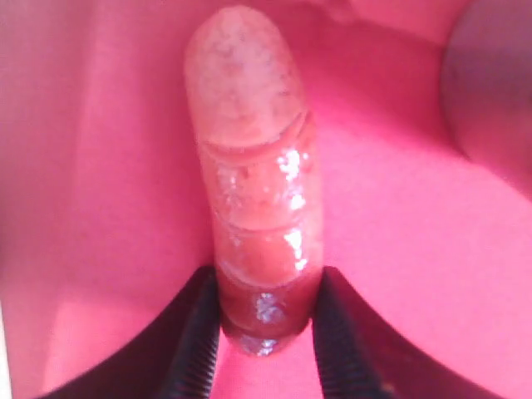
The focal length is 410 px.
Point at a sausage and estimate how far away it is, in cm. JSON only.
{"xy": [252, 116], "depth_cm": 8.4}
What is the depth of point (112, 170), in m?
0.111
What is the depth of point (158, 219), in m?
0.117
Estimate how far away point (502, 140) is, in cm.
8.2
